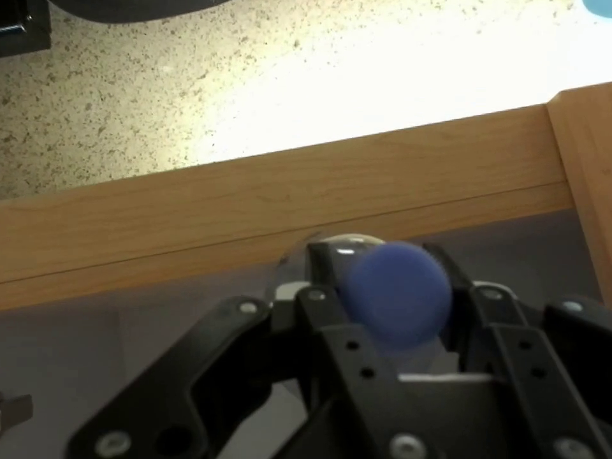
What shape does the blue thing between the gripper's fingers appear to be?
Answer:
Round
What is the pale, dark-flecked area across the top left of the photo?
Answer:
A speckled countertop
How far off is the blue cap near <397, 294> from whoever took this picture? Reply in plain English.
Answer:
136mm from the camera.
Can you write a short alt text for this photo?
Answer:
A black robot gripper holds a clear object with a blue top over an open wooden-framed drawer or cabinet.
